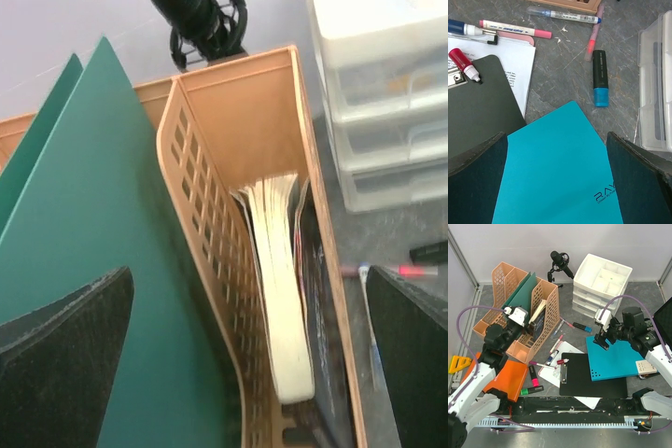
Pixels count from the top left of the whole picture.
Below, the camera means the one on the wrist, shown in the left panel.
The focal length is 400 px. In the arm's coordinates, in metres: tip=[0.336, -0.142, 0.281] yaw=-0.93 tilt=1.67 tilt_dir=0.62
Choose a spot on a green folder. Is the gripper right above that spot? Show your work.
Green folder: at (87, 234)
Going straight down, the gripper lands at: (283, 342)
Error right in the picture ≈ -0.073 m
Error up in the picture ≈ 0.034 m
Picture right, in the arm's axes = (cos(yaw), sin(yaw)) = (cos(-0.93), sin(-0.93)) = (0.598, -0.802)
Picture up, in the arm's axes = (-sin(yaw), cos(yaw)) = (0.802, 0.598)
Move = error right × picture right + error up × picture up = -0.073 × (0.598, -0.802) + 0.034 × (0.802, 0.598) = (-0.016, 0.079) m
Goal = tip + move = (0.336, -0.142) + (-0.016, 0.079) = (0.320, -0.063) m
Length of the move = √((-0.016)² + 0.079²) = 0.081 m
Lined up (within 0.02 m)? 0.081 ≥ 0.02, so no
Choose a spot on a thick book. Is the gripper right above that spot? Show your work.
Thick book: at (282, 271)
Going straight down, the gripper lands at: (283, 342)
Error right in the picture ≈ 0.002 m
Error up in the picture ≈ 0.041 m
Picture right, in the arm's axes = (cos(yaw), sin(yaw)) = (cos(-0.93), sin(-0.93)) = (0.598, -0.802)
Picture up, in the arm's axes = (-sin(yaw), cos(yaw)) = (0.802, 0.598)
Move = error right × picture right + error up × picture up = 0.002 × (0.598, -0.802) + 0.041 × (0.802, 0.598) = (0.034, 0.023) m
Goal = tip + move = (0.336, -0.142) + (0.034, 0.023) = (0.370, -0.119) m
Length of the move = √(0.034² + 0.023²) = 0.041 m
Lined up (within 0.02 m)? 0.041 ≥ 0.02, so no
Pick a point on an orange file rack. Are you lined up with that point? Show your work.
Orange file rack: at (244, 102)
Going straight down, the gripper lands at: (283, 342)
Error right in the picture ≈ -0.010 m
Error up in the picture ≈ 0.170 m
Picture right, in the arm's axes = (cos(yaw), sin(yaw)) = (cos(-0.93), sin(-0.93)) = (0.598, -0.802)
Picture up, in the arm's axes = (-sin(yaw), cos(yaw)) = (0.802, 0.598)
Move = error right × picture right + error up × picture up = -0.010 × (0.598, -0.802) + 0.170 × (0.802, 0.598) = (0.130, 0.110) m
Goal = tip + move = (0.336, -0.142) + (0.130, 0.110) = (0.466, -0.032) m
Length of the move = √(0.130² + 0.110²) = 0.170 m
Lined up (within 0.02 m)? 0.170 ≥ 0.02, so no
